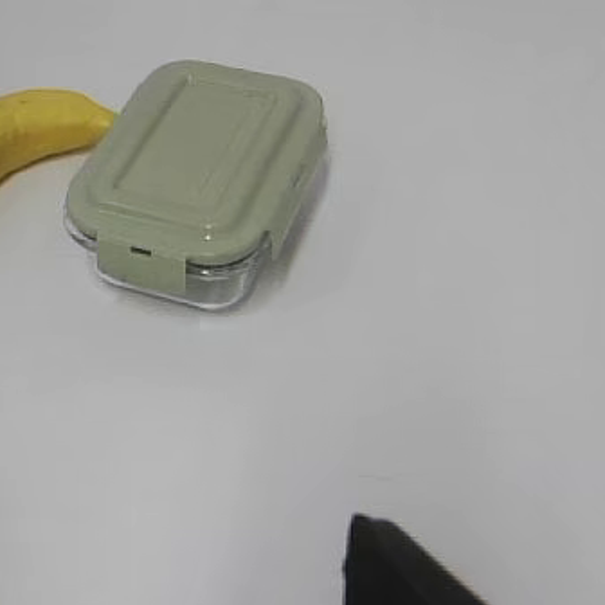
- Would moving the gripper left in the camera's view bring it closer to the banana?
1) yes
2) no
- 1
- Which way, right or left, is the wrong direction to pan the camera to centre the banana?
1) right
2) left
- 1
